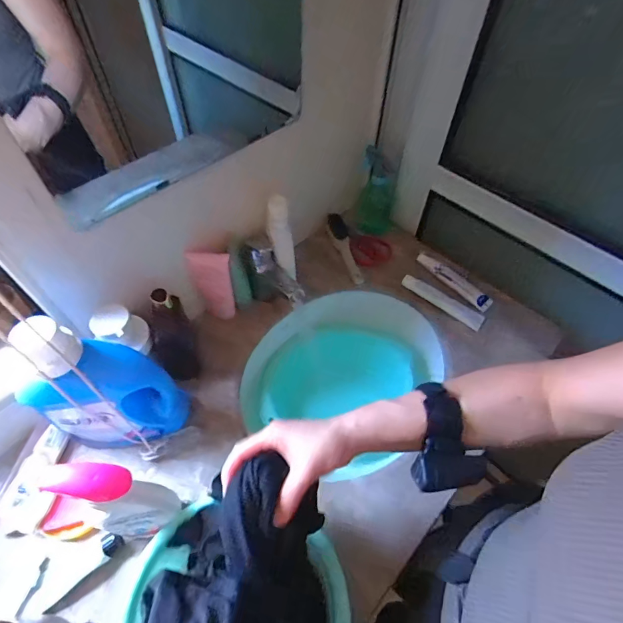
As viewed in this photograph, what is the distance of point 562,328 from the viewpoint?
0.77m

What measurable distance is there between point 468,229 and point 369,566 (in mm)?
654

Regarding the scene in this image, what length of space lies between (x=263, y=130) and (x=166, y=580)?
1.14 meters

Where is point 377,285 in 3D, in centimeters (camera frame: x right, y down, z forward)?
(14.2, -5.7, 84.3)

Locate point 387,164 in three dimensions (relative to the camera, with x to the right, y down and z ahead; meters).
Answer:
(0.169, -0.329, 0.872)

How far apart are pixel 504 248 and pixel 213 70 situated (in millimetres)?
942

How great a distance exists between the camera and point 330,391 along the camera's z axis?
0.77 m

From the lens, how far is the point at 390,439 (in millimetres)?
403

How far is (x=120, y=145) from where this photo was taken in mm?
2115

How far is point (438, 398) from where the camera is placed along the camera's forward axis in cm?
40.4

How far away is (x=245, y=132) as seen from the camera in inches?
50.19

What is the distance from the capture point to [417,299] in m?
0.82

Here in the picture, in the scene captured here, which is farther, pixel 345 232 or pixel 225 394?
pixel 345 232

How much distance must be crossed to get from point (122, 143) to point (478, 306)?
2103 millimetres

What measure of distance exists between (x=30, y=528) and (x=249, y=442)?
391mm

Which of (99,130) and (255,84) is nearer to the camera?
(255,84)

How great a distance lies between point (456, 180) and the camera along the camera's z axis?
0.78 m

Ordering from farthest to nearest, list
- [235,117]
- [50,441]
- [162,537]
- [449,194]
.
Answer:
[235,117] → [449,194] → [50,441] → [162,537]

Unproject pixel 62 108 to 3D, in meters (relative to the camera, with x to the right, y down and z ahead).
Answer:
(-0.501, -0.407, 0.781)

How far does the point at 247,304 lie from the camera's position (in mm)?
795

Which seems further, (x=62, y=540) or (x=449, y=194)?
(x=449, y=194)

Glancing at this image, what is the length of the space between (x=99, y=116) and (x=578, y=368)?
91.33 inches

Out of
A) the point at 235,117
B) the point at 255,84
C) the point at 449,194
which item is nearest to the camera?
the point at 449,194
